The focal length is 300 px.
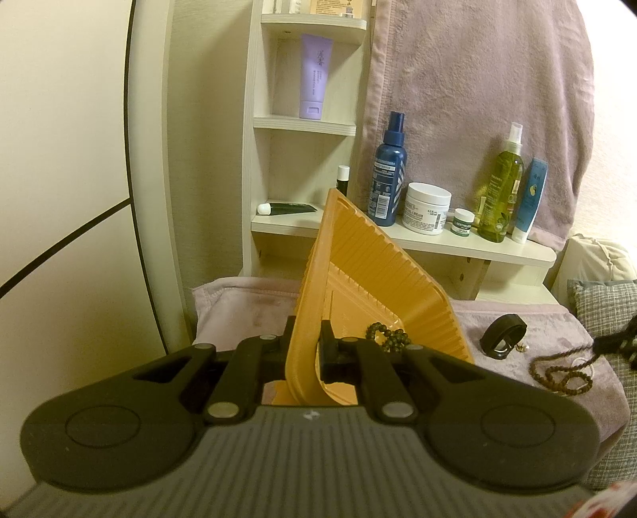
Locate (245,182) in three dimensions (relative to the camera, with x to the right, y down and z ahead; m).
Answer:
(-0.079, -0.085, 0.345)

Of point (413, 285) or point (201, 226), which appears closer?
point (413, 285)

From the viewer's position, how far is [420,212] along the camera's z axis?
370 millimetres

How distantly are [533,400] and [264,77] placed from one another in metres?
0.380

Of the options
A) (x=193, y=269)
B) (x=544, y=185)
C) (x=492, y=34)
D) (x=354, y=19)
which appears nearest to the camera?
(x=354, y=19)

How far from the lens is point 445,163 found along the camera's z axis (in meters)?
0.382

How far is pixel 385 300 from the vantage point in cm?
35.4

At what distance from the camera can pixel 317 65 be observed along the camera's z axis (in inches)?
11.91

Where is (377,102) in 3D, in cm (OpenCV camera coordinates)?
(8.9, -20.2, 35.3)

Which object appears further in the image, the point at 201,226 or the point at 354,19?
the point at 201,226

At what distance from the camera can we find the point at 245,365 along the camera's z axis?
78 millimetres

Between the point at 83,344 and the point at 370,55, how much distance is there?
56.7 centimetres

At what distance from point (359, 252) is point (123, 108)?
394 mm

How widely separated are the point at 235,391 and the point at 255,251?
346 millimetres

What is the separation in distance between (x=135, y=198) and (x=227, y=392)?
1.502ft

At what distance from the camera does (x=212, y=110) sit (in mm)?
398

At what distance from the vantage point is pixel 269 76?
32.9 centimetres

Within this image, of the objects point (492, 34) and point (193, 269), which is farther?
point (193, 269)

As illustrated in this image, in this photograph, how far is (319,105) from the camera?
12.88 inches

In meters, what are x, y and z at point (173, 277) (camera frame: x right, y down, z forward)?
(-0.248, 0.045, 0.493)

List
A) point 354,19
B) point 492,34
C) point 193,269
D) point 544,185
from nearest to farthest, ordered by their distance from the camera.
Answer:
point 354,19 < point 492,34 < point 544,185 < point 193,269

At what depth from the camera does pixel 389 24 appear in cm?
29.7

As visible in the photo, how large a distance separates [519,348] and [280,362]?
0.382 m
